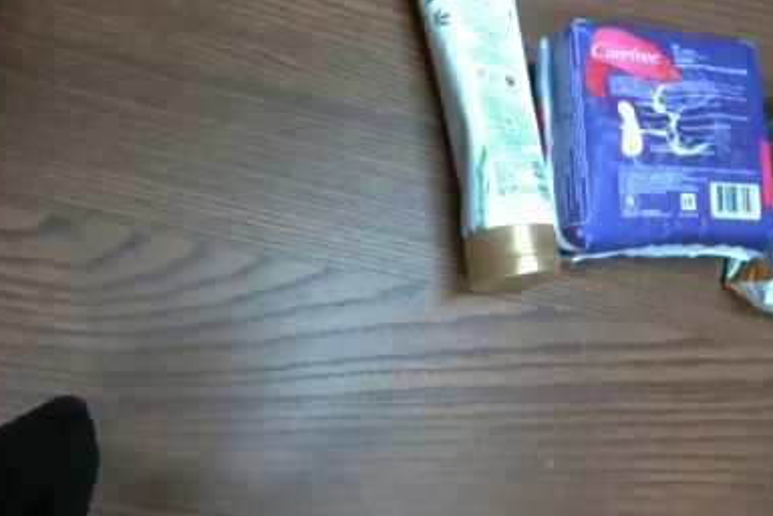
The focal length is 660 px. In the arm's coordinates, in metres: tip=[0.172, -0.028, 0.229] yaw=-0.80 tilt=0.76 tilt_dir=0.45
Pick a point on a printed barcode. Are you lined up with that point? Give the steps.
Printed barcode: pixel (735, 198)
Where the gripper would land if it went straight down: (283, 389)
Offset right in the picture: about 0.227 m
Offset up in the picture: about 0.100 m
Picture right, in the arm's axes = (cos(yaw), sin(yaw)) = (cos(-0.80), sin(-0.80)) = (0.697, -0.717)
Picture up, in the arm's axes = (-sin(yaw), cos(yaw)) = (0.717, 0.697)
Move = offset right * picture right + offset up * picture up = 0.227 * (0.697, -0.717) + 0.100 * (0.717, 0.697) = (0.230, -0.093) m
Target = tip + move = (0.172, -0.028) + (0.230, -0.093) = (0.402, -0.121) m
Distance to move = sqrt(0.230^2 + (-0.093)^2) = 0.248 m
Lined up (within 0.02 m)? 0.248 >= 0.02, so no
